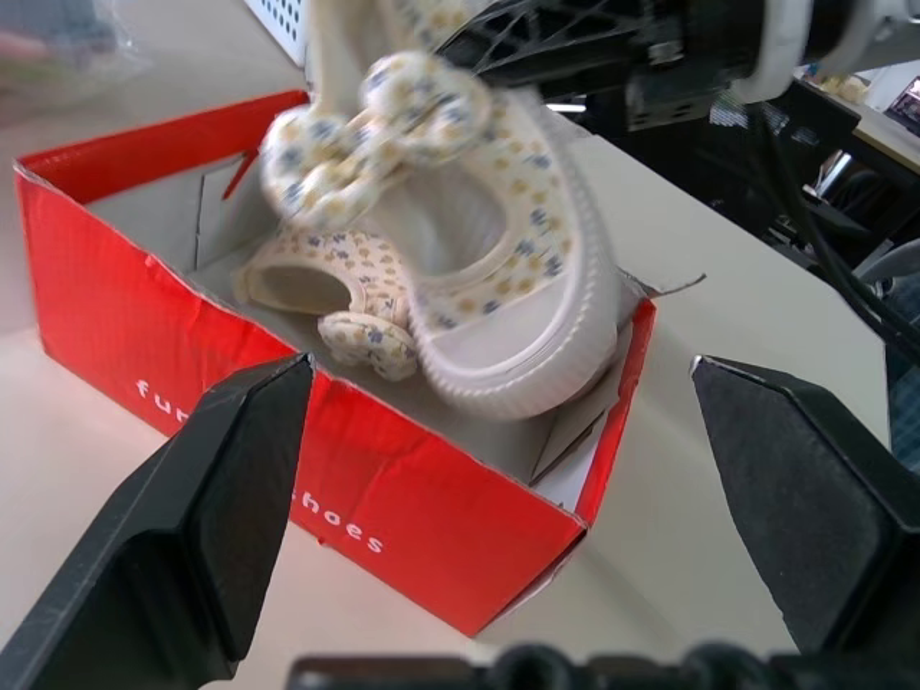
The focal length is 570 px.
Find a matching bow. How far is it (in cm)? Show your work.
Pixel: (331, 166)
Endpoints: (270, 197), (468, 74)
Apparent size = √((468 − 270)² + (197 − 74)²) = 233 px
Physical size ≈ 6.9 cm
Depth = focal length × physical size ÷ apparent size = 570 × 6.9 ÷ 233 = 16.9 cm
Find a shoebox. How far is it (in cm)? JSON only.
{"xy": [462, 509], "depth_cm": 15.9}
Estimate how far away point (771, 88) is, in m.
0.170
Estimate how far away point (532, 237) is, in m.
0.182
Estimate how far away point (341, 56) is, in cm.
17.7
